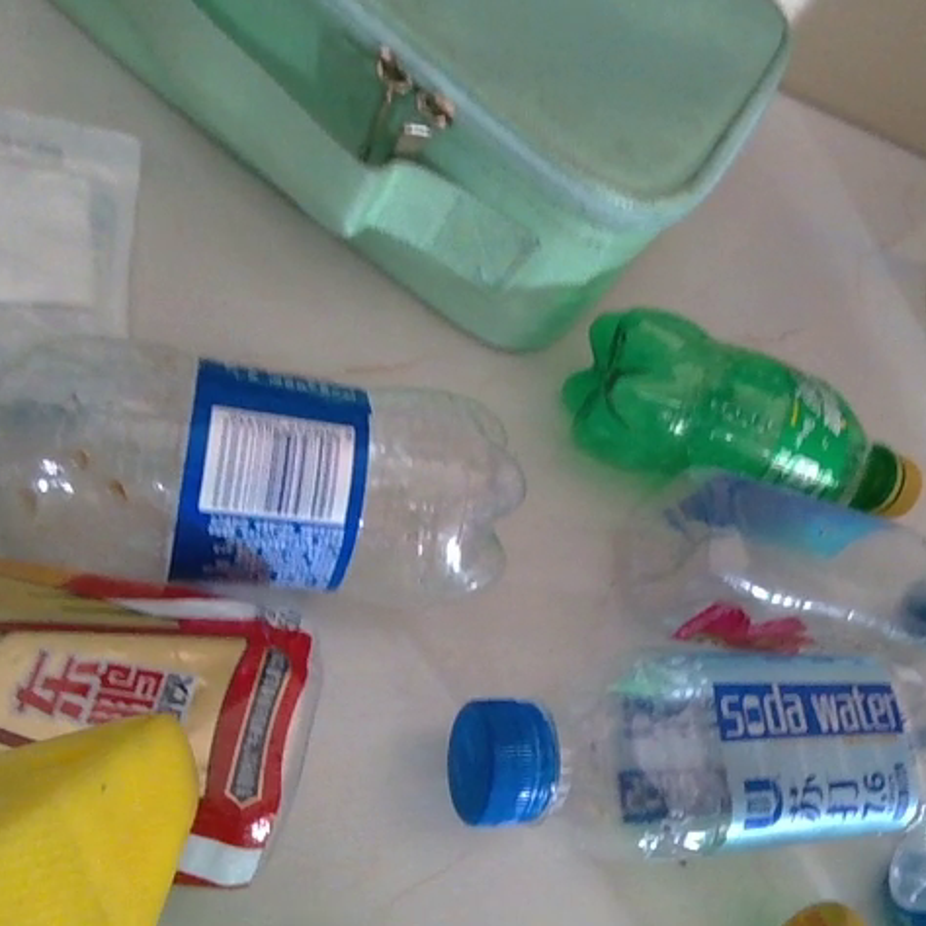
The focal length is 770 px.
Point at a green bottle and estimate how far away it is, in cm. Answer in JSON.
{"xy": [669, 399], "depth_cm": 27.0}
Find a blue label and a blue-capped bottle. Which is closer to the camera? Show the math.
Blue label: pixel (274, 483), depth ≈ 18.0 cm
Blue-capped bottle: pixel (694, 751), depth ≈ 20.7 cm
Comparison: 18.0 < 20.7
Closer to the camera: blue label
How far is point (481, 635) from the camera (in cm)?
25.0
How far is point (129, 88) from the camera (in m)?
0.273
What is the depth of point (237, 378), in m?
0.185
